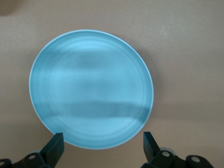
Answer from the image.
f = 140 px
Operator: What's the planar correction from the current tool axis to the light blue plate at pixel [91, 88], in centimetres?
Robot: 2.6 to the left, 4.3 up
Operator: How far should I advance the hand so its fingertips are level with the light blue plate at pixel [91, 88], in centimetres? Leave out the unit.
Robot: 7.7
